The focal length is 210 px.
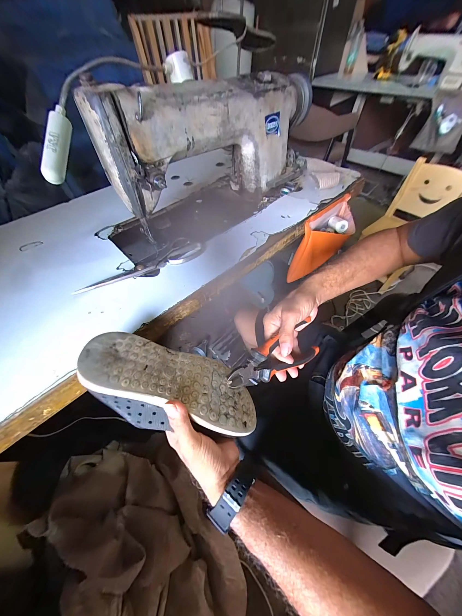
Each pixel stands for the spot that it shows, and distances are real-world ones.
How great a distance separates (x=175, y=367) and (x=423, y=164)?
154.2cm

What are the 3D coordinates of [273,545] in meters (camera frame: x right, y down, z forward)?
(0.044, 0.247, 0.216)

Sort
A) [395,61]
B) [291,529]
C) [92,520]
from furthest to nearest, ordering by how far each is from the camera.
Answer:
[395,61] → [92,520] → [291,529]

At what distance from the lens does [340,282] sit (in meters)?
0.373

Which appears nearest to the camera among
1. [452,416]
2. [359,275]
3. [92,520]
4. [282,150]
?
[452,416]

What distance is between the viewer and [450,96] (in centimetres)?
131.8

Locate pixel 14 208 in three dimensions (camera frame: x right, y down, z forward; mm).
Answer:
(-1376, -631, 1322)

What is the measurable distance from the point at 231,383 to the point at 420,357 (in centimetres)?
24.4

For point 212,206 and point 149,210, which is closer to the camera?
point 149,210

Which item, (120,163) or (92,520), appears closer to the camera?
(120,163)

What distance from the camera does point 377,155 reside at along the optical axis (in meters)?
2.070

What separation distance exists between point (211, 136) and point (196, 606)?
1132 millimetres

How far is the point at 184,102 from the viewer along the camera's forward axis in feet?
1.063

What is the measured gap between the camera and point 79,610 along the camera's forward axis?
18.21 inches

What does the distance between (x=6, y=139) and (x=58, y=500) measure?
76.54 inches

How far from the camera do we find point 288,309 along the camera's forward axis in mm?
325

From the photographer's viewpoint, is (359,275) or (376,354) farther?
(359,275)

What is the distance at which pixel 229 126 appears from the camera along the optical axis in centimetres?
38.9

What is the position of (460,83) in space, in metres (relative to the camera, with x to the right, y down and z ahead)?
(1.444, -1.413, 1.311)

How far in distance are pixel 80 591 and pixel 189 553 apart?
284 millimetres

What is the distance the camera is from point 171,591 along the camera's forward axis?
0.590 m

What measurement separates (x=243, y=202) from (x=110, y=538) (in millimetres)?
944

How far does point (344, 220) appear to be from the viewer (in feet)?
1.869
